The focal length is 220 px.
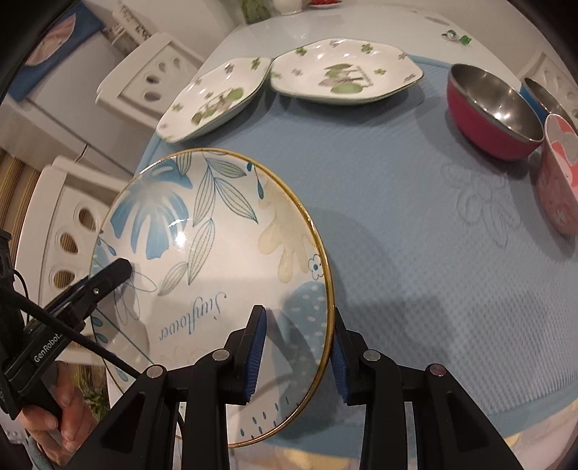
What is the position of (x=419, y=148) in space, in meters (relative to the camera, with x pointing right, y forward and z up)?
(0.120, 0.164, 0.100)

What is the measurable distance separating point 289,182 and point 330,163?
0.040 m

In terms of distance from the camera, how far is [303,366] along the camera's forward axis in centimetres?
9.9

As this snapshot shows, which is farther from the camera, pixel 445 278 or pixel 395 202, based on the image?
pixel 395 202

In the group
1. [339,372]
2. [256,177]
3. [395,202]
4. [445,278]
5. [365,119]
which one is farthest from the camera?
[365,119]

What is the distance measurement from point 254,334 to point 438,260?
140 mm

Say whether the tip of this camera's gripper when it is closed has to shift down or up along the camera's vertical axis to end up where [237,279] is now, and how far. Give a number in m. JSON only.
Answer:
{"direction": "up", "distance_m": 0.023}

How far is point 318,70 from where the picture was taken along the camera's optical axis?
0.219 meters

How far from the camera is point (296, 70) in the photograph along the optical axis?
21.9cm

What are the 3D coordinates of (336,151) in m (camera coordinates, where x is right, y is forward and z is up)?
(0.042, 0.184, 0.095)

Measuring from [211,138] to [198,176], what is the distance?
0.148 meters

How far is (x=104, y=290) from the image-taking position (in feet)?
0.382

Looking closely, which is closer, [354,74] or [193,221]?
[193,221]

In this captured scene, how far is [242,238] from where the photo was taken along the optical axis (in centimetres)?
12.8

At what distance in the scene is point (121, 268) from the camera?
0.438ft

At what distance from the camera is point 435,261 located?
0.141 meters

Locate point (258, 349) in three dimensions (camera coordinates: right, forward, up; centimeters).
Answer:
(-1.4, 9.1, -4.1)

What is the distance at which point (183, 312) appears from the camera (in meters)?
0.132

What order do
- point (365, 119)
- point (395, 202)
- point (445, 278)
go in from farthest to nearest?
point (365, 119), point (395, 202), point (445, 278)

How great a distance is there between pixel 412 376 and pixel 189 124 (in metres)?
0.358

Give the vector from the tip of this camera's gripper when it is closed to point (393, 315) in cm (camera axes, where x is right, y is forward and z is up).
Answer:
(7.2, 1.3, -0.5)

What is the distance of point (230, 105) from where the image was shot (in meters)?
0.237

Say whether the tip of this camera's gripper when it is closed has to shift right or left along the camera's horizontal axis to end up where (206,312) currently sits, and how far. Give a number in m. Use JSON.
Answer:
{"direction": "left", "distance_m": 0.054}

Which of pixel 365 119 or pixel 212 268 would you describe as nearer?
pixel 212 268

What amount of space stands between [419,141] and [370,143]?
0.165ft

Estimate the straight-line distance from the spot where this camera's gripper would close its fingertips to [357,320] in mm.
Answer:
51

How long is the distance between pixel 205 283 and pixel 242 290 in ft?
0.088
